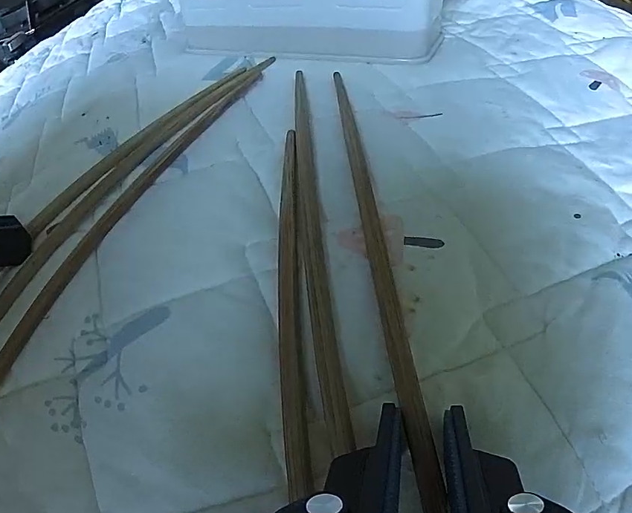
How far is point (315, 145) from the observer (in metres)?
0.216

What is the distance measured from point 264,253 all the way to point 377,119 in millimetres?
98

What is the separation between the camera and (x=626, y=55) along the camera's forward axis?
0.256 meters

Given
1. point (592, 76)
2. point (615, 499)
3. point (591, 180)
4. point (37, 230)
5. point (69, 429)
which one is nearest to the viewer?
point (615, 499)

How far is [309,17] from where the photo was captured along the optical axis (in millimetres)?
265

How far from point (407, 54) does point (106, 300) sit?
21.9 centimetres

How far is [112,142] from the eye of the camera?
25.2 cm

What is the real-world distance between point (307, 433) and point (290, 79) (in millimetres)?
213

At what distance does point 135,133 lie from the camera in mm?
253

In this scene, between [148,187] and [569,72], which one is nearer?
[148,187]

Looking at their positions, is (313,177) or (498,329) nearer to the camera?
(498,329)

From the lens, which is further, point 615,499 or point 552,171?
point 552,171

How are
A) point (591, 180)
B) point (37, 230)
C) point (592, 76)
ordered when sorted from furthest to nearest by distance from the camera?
point (592, 76)
point (37, 230)
point (591, 180)

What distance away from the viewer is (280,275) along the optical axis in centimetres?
16.3

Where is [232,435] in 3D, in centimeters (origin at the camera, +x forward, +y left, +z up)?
(12.8, 2.7, -5.2)

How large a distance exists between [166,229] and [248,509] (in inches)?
4.78

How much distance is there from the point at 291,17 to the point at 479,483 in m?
0.283

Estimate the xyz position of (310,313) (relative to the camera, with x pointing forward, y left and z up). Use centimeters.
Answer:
(15.1, 0.2, -1.9)

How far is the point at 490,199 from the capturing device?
6.97 inches

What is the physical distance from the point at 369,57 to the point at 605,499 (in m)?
0.267

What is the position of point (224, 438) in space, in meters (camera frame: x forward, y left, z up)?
(0.127, 0.029, -0.053)

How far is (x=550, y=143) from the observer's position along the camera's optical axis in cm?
20.0

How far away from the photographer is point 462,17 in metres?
0.315
